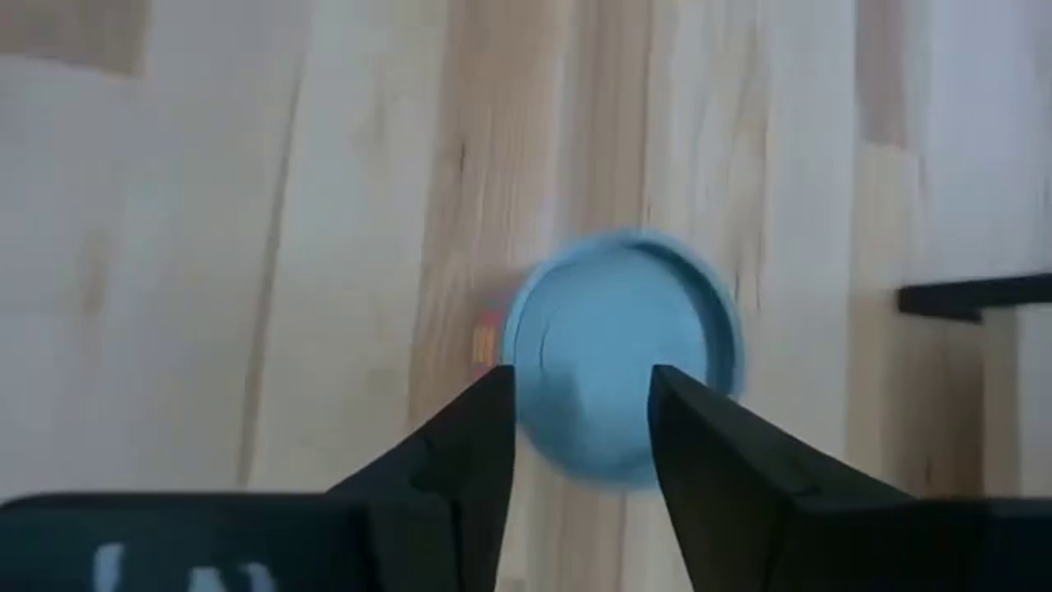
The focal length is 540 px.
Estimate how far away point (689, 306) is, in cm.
13.8
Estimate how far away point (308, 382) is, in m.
0.159
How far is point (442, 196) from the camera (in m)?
0.174
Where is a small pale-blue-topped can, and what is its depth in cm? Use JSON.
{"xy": [620, 359], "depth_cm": 13.6}
